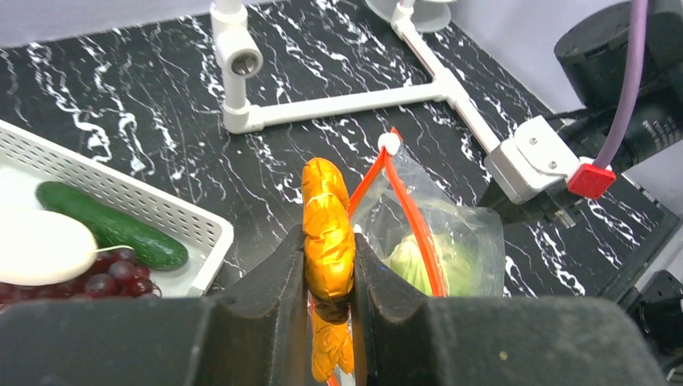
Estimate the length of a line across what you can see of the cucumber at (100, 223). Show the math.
Physical span ≈ 16.7 cm
Opposite edges: (35, 191), (182, 265)
Span in the image = √((182 - 35)² + (265 - 191)²) = 165 px
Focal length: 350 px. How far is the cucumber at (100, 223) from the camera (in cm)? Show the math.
Distance from the camera = focal length · physical span / span in the image = 350 · 16.7 / 165 = 35.4 cm
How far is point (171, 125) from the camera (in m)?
0.457
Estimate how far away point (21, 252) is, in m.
0.247
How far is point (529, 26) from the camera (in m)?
0.684
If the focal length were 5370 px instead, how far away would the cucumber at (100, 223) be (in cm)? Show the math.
Distance from the camera = focal length · physical span / span in the image = 5370 · 16.7 / 165 = 543.5 cm
